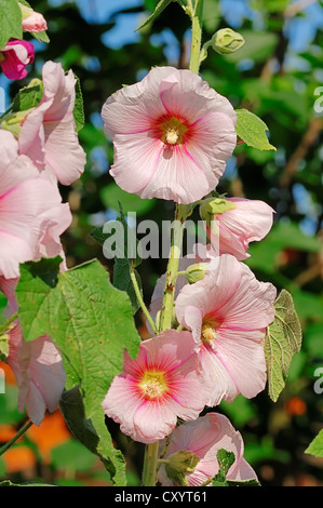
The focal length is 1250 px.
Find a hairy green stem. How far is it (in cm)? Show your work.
Pixel: (173, 255)
Edges: (147, 484), (199, 0)
Size in the image = √((199 - 147)² + (484 - 0)²) = 487 px
Actual size ≈ 35.8 cm
Depth = focal length · actual size / size in the image = 1250 · 35.8 / 487 = 91.9 cm
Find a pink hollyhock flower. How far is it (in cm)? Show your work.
Pixel: (229, 326)
Edges: (221, 255), (236, 396)
Size in the image = √((236 - 221)² + (396 - 255)²) = 142 px
Actual size ≈ 10.3 cm
Depth = focal length · actual size / size in the image = 1250 · 10.3 / 142 = 90.7 cm
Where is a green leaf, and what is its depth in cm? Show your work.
Pixel: (81, 333)
Edges: (55, 259), (122, 480)
Size in the image = √((122 - 55)² + (480 - 259)²) = 231 px
Actual size ≈ 15.2 cm
Depth = focal length · actual size / size in the image = 1250 · 15.2 / 231 = 82.3 cm
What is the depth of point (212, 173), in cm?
90.7
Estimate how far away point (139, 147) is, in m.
0.931
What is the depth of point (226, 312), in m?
0.915
